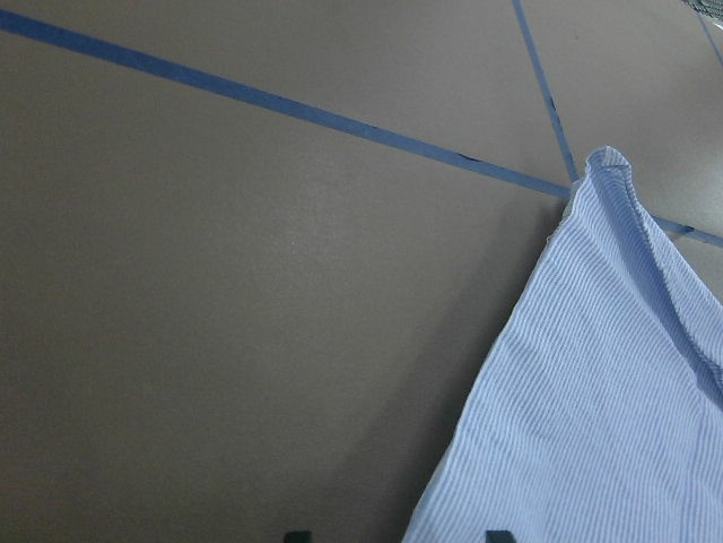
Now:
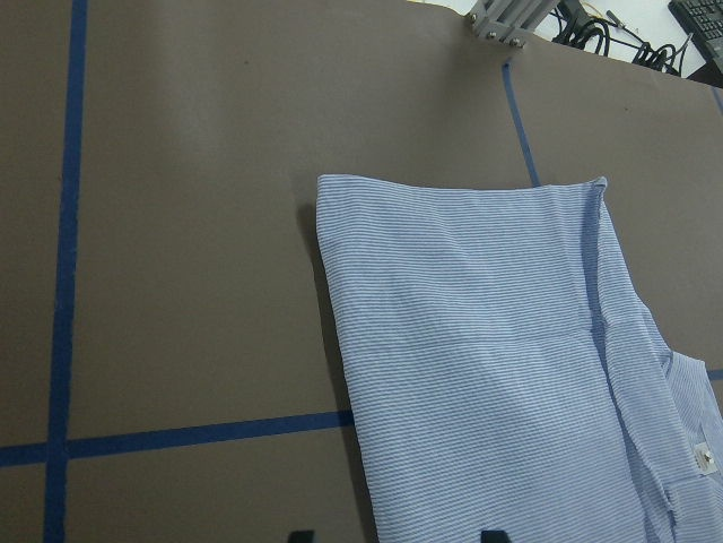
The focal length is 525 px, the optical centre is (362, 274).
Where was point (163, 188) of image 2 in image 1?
out of view
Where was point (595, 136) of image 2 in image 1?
out of view
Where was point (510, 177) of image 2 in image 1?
out of view
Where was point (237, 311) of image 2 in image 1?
out of view
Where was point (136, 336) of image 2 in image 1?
out of view
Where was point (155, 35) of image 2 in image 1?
out of view
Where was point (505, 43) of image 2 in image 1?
out of view
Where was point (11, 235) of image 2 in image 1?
out of view
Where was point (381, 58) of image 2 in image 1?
out of view
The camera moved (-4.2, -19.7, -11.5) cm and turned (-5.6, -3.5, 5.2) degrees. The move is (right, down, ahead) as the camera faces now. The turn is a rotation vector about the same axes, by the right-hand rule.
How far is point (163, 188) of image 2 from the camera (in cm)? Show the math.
Match in image 1: out of view, so can't triangulate
Depth by eye: about 35.2 cm
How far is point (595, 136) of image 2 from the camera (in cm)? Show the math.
Match in image 1: out of view, so can't triangulate
Depth by eye: about 58.3 cm
